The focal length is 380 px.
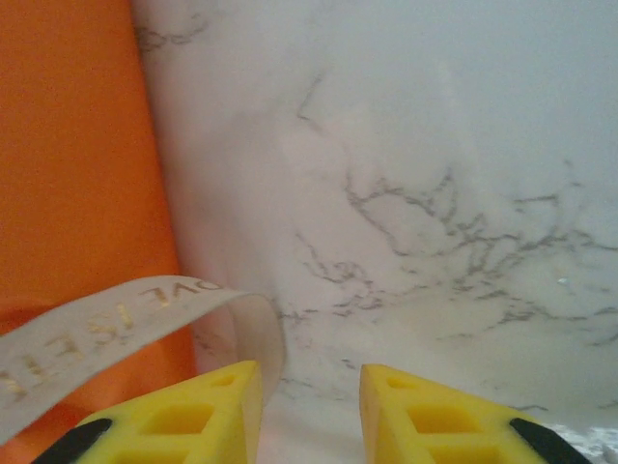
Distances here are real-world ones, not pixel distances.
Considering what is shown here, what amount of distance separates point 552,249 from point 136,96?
0.14 m

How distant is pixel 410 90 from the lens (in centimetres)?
9.3

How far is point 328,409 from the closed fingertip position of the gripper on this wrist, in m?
0.04

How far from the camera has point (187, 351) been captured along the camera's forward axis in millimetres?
158

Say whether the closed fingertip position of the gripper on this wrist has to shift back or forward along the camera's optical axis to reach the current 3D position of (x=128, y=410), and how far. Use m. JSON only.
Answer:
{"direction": "back", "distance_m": 0.026}

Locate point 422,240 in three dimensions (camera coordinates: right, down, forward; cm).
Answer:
(3.0, 0.1, 9.9)

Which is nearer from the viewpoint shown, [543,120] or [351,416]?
[543,120]

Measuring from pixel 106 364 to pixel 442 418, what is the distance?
86 mm

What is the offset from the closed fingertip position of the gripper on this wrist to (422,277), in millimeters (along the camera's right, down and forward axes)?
(29, -25, 7)

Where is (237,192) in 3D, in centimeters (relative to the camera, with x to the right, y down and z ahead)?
(-2.5, -1.5, 13.5)

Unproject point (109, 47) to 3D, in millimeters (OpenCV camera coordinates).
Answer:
(-67, -63, 127)

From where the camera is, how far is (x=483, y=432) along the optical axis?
6.1 centimetres

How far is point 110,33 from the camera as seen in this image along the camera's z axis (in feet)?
0.42

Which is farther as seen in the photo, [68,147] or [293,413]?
[293,413]

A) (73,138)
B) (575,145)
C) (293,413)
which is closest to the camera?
(575,145)

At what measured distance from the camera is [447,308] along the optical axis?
0.321 feet

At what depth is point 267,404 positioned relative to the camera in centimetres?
14.5

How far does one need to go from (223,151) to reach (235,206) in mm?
20

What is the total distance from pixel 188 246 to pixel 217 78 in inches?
2.63

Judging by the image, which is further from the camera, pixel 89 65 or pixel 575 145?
pixel 89 65

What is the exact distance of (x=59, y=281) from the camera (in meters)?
0.11

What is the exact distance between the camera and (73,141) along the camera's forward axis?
117 mm

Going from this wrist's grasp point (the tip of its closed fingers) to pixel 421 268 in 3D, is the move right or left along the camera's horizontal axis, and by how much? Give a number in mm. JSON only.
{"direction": "right", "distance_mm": 29}

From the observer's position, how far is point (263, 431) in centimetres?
15.0

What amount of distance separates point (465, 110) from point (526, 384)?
0.218 ft

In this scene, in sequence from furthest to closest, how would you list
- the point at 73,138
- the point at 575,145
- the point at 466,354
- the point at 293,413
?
the point at 293,413, the point at 73,138, the point at 466,354, the point at 575,145
